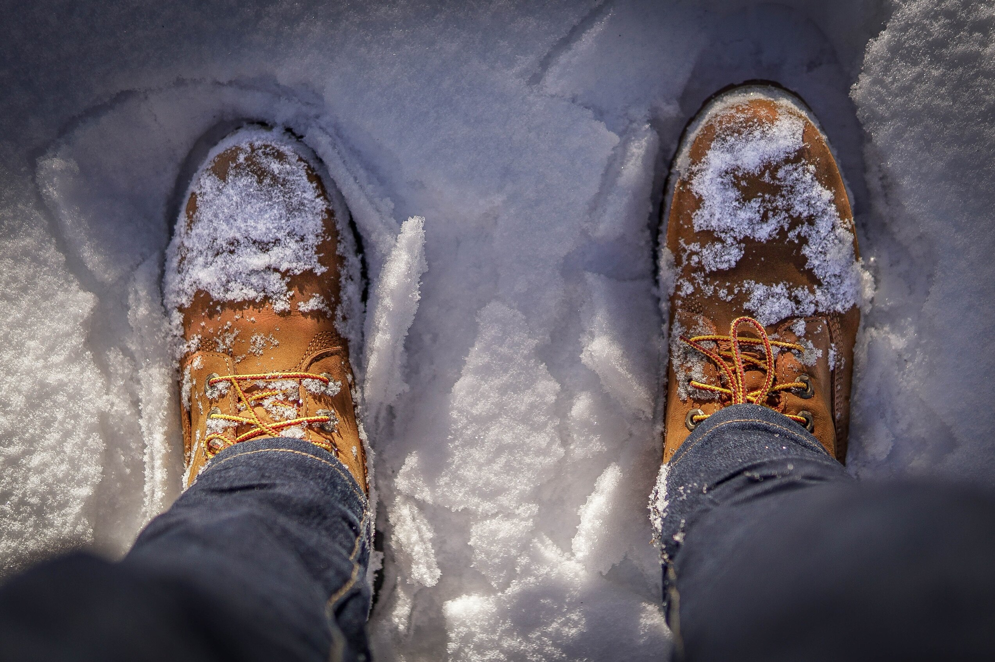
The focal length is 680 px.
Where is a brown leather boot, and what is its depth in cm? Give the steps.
Location: (759, 271)
Opposite edges: (750, 86), (786, 423)
Apparent size = √((786 - 750)² + (423 - 86)²) = 339 px
Physical size ≈ 19.0 cm
Distance = focal length · physical size / apparent size = 680 · 19.0 / 339 = 38.1 cm
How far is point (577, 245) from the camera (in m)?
0.397
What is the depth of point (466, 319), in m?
0.399
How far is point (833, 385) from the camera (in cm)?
38.8
